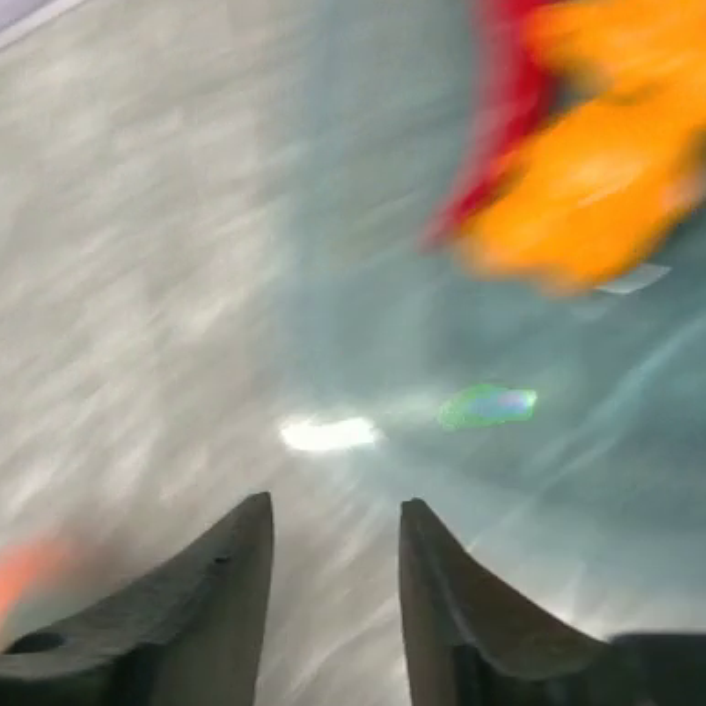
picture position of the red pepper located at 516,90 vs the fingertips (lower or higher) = higher
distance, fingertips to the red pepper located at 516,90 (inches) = 9
